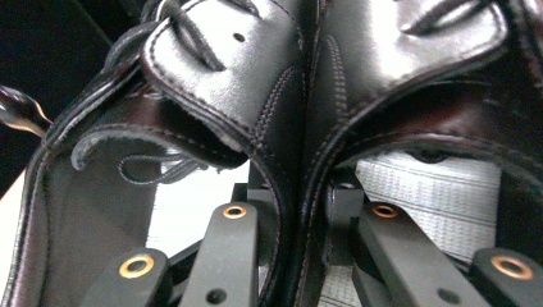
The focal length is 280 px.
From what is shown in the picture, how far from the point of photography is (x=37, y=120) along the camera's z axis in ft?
0.430
